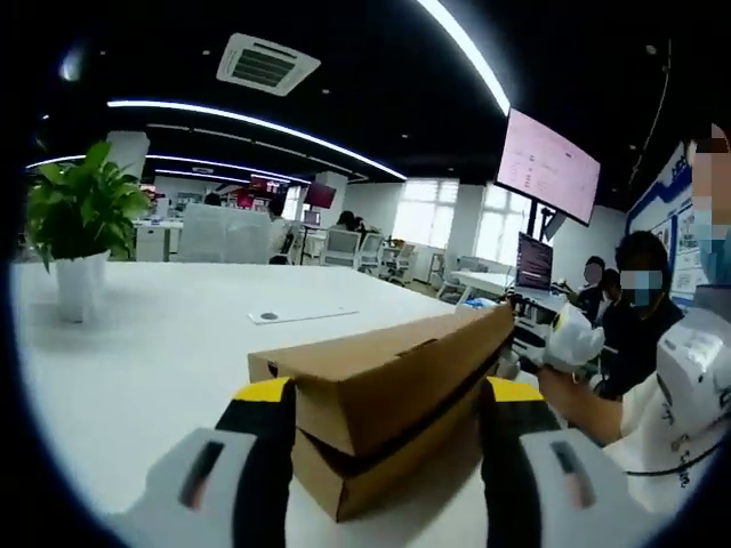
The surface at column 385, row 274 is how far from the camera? It's roughly 499.1 centimeters from the lens.
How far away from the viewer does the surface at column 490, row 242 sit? Somewhere near 430.8 centimeters.
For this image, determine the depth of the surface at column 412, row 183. It's about 535.3 centimeters away.
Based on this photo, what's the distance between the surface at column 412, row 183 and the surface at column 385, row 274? About 228.5 centimeters apart.
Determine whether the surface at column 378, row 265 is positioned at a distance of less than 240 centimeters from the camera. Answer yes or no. No.
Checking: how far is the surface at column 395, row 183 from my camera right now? Roughly 550.5 centimeters.
